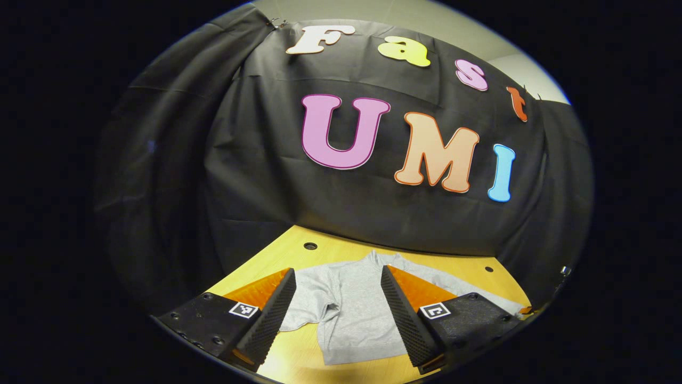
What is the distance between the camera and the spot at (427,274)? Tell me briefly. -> Its depth is about 48.4 cm.
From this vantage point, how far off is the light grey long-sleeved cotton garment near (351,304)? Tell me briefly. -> It's 34.6 cm away.
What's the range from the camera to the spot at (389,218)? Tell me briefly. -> It's about 60.9 cm away.
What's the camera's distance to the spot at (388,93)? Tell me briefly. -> The camera is 49.1 cm from the spot at (388,93).
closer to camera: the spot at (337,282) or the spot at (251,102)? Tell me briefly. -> The spot at (337,282) is in front.
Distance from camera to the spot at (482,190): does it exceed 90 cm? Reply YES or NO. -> NO
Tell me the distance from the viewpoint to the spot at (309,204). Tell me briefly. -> That's 65.5 cm.
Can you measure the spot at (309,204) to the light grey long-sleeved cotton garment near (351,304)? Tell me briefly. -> Just about 43.8 cm.
